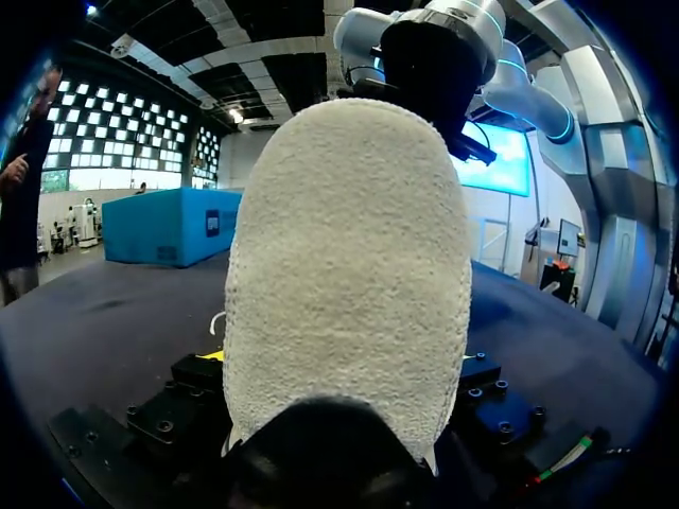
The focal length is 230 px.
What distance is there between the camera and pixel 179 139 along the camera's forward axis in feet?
13.457

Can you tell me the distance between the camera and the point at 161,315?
17.0 cm

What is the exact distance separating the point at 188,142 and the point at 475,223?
6.741 meters

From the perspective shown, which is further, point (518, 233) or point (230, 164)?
point (230, 164)

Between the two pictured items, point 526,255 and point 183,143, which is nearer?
point 526,255

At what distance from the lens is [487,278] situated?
14.18 inches

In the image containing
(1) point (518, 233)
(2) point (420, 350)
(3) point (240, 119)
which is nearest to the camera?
(2) point (420, 350)

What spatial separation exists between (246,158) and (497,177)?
19.476 feet

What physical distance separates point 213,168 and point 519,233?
23.632ft

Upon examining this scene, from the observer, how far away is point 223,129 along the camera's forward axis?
17.383 feet

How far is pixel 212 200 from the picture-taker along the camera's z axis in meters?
0.406

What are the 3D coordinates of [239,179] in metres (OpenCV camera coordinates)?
(-2.716, -2.204, 5.506)

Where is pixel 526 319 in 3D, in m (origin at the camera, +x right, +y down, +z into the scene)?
(0.227, 0.072, 0.191)

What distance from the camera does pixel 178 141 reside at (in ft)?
13.426

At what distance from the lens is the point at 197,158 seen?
4.779 m

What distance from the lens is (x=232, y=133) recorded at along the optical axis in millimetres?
5257

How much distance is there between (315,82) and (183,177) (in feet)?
13.408

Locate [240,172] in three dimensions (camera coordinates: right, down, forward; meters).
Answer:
(-2.698, -2.419, 5.481)

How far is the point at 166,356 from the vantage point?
117 millimetres

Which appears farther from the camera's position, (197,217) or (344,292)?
(197,217)

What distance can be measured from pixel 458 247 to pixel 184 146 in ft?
21.572

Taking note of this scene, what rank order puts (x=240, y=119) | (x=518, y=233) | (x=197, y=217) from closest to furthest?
(x=197, y=217)
(x=518, y=233)
(x=240, y=119)

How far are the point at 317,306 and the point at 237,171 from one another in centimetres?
657.0
